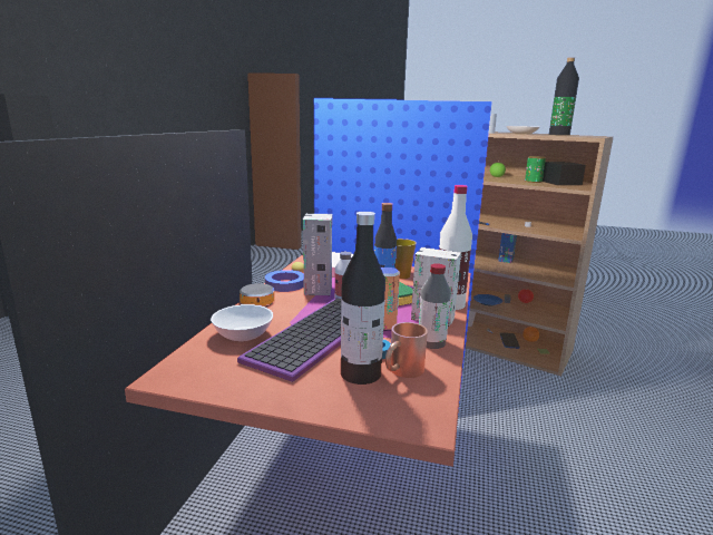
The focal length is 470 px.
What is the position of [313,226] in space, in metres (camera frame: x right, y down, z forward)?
(-0.108, -0.102, 1.169)

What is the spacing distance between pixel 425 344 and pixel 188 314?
742mm

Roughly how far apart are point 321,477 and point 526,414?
33.80 inches

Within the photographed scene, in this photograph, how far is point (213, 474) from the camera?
1.488 m

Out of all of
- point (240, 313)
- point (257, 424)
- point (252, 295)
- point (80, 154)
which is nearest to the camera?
point (257, 424)

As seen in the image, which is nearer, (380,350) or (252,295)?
(380,350)

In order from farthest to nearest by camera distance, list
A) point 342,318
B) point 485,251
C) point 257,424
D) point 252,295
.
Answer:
point 485,251
point 252,295
point 342,318
point 257,424

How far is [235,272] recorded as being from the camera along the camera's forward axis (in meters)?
1.532

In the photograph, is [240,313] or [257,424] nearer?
[257,424]

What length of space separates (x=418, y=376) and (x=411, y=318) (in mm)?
249

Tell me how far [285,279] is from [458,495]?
2.781 feet

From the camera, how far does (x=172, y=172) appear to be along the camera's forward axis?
1163 mm

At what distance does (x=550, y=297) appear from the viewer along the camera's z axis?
92.21 inches

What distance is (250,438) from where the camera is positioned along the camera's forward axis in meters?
1.655

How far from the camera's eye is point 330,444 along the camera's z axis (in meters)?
1.637

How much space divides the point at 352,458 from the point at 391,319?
76.7cm

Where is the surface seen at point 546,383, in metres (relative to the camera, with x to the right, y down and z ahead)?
(0.834, 0.511, 2.043)

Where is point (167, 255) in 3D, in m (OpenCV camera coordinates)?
(-0.478, -0.030, 1.179)

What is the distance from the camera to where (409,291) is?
119.0 cm

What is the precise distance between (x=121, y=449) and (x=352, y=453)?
76.7cm

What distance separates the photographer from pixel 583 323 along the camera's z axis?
2.656 metres

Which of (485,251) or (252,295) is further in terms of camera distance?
(485,251)

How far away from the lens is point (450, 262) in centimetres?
101.9
